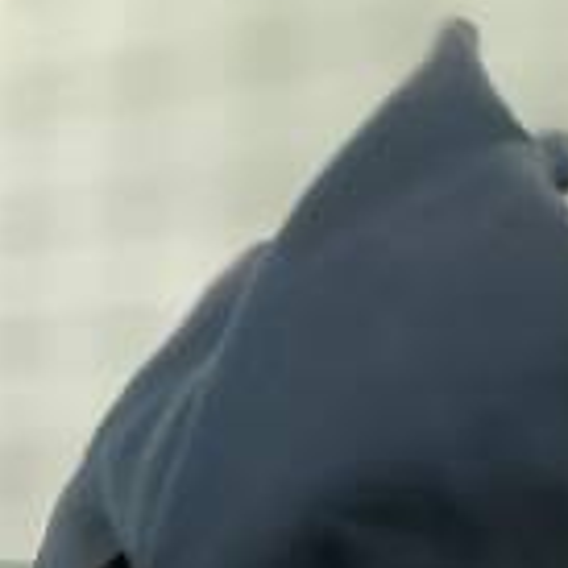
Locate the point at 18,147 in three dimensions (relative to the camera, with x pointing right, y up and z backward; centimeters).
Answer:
(-17.2, 8.9, -61.2)

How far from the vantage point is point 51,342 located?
1.935 feet

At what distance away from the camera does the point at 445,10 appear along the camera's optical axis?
0.530 m

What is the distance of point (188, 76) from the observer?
0.577 meters

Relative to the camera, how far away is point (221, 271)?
555 mm

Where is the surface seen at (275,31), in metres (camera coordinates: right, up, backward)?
(-0.006, 0.143, -0.561)

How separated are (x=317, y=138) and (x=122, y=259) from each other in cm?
13.7

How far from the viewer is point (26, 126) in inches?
24.05

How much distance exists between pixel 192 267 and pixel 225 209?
3.9 centimetres

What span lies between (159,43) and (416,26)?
6.04 inches

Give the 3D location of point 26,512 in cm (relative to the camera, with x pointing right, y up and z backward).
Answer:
(-16.3, -14.5, -58.3)

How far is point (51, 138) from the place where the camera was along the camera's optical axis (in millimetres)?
604

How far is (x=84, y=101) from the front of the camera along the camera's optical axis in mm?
599

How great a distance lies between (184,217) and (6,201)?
0.426 ft

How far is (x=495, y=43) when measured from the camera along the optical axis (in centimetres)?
52.0

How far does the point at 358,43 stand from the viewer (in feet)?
1.785

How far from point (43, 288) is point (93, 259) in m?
0.040

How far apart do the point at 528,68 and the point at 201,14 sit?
7.49 inches
